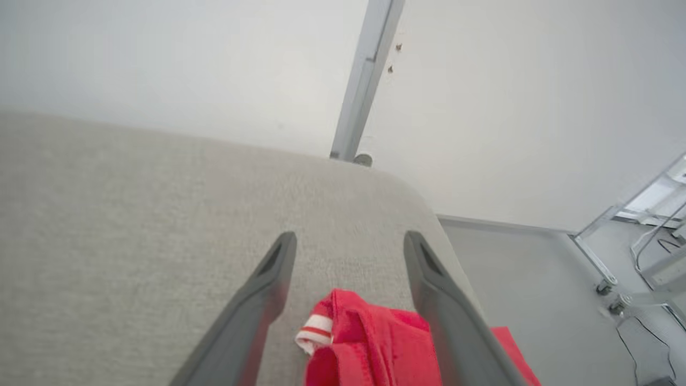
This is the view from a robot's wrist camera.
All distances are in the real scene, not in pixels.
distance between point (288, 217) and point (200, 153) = 130 mm.
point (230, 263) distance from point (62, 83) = 441 mm.
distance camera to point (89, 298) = 160 mm.
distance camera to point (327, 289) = 216 mm.
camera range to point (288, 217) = 262 mm.
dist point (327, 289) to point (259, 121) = 379 mm.
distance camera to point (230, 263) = 207 mm.
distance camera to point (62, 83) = 381 mm.
